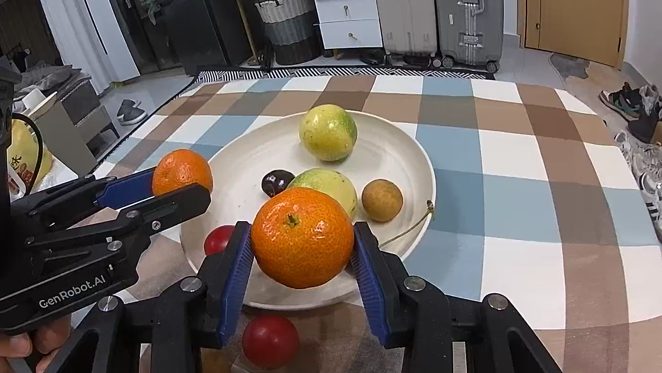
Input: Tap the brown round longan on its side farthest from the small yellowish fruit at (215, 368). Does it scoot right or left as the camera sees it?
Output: Left.
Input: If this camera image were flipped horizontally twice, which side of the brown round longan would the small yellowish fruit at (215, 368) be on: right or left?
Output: Left.
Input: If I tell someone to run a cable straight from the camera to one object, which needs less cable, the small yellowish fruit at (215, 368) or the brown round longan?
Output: The small yellowish fruit.
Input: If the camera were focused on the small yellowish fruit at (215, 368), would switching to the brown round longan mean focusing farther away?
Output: Yes.
